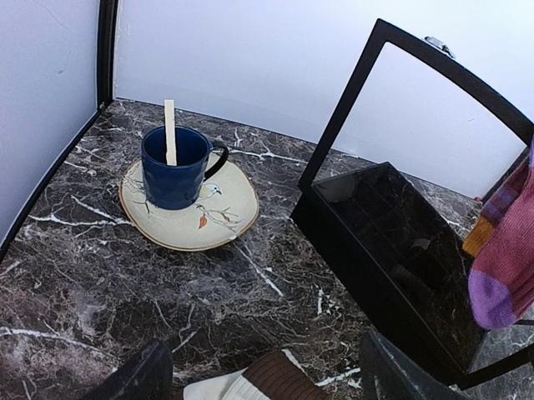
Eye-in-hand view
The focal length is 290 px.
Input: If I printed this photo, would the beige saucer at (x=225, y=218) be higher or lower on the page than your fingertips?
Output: higher
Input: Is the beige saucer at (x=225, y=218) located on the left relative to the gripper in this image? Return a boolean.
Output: true
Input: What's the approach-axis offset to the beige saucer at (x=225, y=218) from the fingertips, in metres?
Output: 0.295 m
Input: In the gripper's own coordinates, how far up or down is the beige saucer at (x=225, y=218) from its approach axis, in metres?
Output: 0.101 m down
